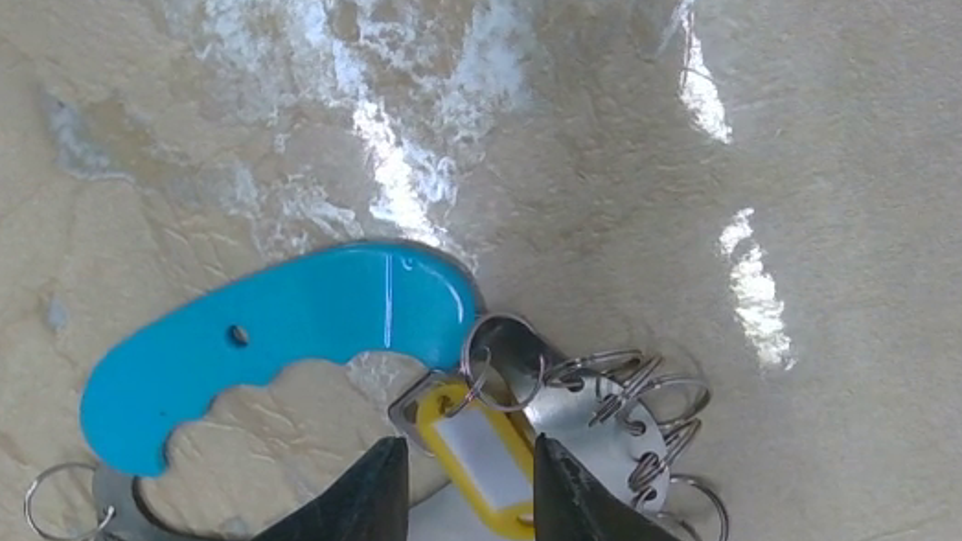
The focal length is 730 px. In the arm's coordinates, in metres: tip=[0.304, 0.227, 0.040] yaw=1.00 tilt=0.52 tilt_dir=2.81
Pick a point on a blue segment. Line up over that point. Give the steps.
Blue segment: pixel (339, 304)
Where the gripper would land: (482, 402)
Offset right in the image ≈ -0.034 m
Offset up in the image ≈ 0.022 m
Image right, in the arm's axes = (cos(yaw), sin(yaw)) = (cos(1.00), sin(1.00)) = (0.540, 0.841)
Image up, in the arm's axes = (-sin(yaw), cos(yaw)) = (-0.841, 0.540)
Move = offset right × image right + offset up × image up = -0.034 × (0.540, 0.841) + 0.022 × (-0.841, 0.540) = (-0.037, -0.017) m
New position = tip + move = (0.304, 0.227) + (-0.037, -0.017) = (0.267, 0.210) m
Length of the move = √((-0.037)² + (-0.017)²) = 0.041 m
Lined up to begin with (within 0.02 m)? 0.041 ≥ 0.02, so no
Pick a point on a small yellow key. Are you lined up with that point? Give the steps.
Small yellow key: pixel (486, 457)
Where the gripper would land: (482, 402)
Offset right in the image ≈ 0.000 m
Offset up in the image ≈ -0.015 m
Image right, in the arm's axes = (cos(yaw), sin(yaw)) = (cos(1.00), sin(1.00)) = (0.540, 0.841)
Image up, in the arm's axes = (-sin(yaw), cos(yaw)) = (-0.841, 0.540)
Move = offset right × image right + offset up × image up = 0.000 × (0.540, 0.841) + (-0.015) × (-0.841, 0.540) = (0.013, -0.008) m
New position = tip + move = (0.304, 0.227) + (0.013, -0.008) = (0.317, 0.219) m
Length of the move = √(0.013² + (-0.008)²) = 0.015 m
Lined up (within 0.02 m)? 0.015 < 0.02, so yes
